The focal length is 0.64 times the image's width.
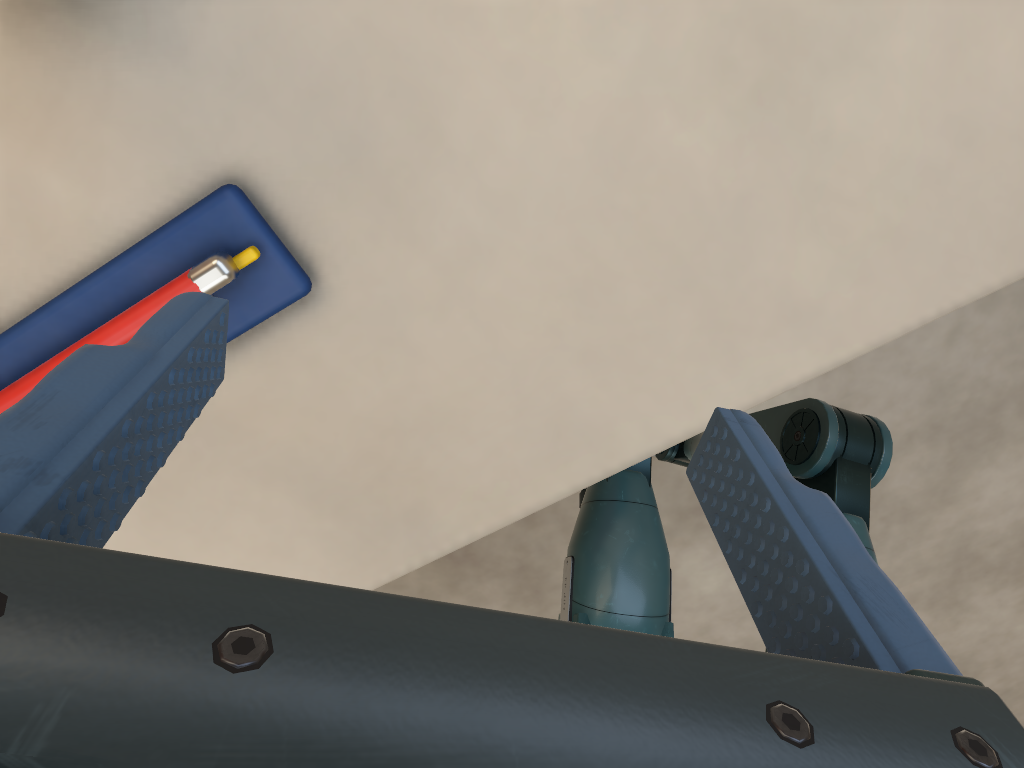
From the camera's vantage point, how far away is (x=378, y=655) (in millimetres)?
58

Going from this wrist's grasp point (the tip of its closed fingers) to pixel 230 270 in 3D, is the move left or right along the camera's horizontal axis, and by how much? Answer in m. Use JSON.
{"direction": "left", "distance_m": 0.118}

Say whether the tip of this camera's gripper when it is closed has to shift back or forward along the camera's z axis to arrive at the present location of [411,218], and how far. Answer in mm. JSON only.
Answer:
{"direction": "forward", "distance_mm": 160}

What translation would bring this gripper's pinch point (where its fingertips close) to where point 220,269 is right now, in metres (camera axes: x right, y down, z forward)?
(-0.121, -0.053, 0.141)

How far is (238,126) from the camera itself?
29.0 centimetres

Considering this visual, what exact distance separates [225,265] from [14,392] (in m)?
0.127

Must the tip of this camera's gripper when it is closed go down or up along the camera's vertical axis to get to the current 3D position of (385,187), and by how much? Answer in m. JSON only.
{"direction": "up", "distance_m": 0.092}

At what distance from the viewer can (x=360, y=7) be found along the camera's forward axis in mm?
271

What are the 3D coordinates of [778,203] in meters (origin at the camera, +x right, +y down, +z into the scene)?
(0.127, -0.086, 0.317)

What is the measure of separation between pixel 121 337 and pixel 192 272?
4.9 centimetres

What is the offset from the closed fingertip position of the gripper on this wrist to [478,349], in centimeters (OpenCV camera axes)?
(-0.9, -2.0, 19.4)

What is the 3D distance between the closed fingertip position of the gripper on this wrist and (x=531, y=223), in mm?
182

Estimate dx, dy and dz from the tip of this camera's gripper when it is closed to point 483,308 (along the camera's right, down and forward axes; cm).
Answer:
(-0.6, -4.0, 18.3)

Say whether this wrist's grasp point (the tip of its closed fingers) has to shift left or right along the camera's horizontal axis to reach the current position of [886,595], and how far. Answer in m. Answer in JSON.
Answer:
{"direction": "right", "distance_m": 0.068}

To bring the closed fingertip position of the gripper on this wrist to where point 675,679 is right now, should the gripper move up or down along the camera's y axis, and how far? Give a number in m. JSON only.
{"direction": "down", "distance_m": 0.027}

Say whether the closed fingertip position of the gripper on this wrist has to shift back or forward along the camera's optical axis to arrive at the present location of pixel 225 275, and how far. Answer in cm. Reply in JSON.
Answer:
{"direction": "forward", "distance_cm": 14.3}

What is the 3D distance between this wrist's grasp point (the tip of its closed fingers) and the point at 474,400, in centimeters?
20.9

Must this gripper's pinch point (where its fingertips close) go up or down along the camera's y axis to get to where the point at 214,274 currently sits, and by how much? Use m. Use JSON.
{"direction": "up", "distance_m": 0.051}

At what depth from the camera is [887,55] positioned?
28.8 centimetres
